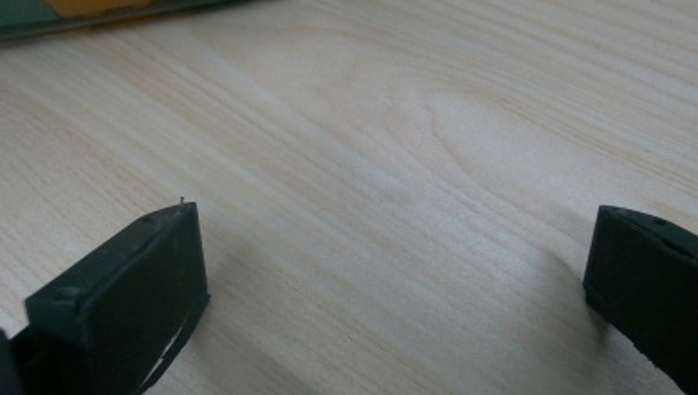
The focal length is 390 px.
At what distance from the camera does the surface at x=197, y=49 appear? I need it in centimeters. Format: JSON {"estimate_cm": 13.4}
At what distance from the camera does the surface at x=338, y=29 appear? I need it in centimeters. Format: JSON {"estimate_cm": 13.7}
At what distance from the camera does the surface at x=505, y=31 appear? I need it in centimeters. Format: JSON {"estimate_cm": 13.4}
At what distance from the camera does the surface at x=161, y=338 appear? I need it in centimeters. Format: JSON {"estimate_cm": 6.8}
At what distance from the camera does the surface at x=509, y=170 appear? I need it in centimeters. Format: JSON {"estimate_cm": 11.0}
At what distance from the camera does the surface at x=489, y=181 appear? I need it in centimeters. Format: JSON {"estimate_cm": 10.9}
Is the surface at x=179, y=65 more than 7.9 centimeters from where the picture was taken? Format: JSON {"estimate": true}
